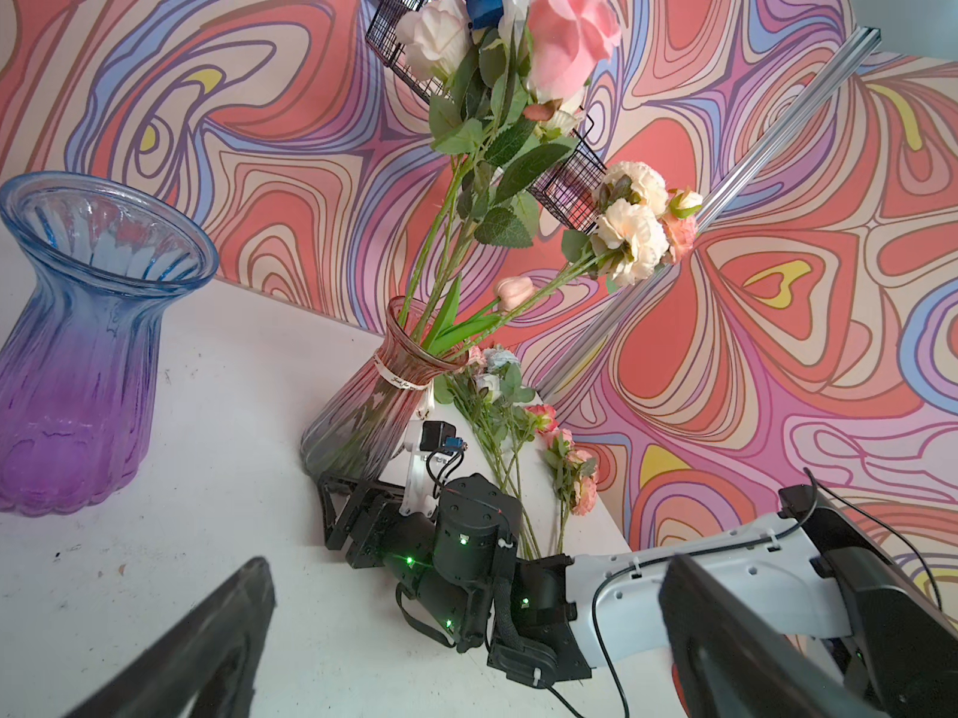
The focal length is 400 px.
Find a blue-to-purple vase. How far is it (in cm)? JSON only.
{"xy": [58, 422], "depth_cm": 26.1}
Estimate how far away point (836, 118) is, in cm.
78.5
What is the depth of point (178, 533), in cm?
34.6
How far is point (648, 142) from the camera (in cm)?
78.2
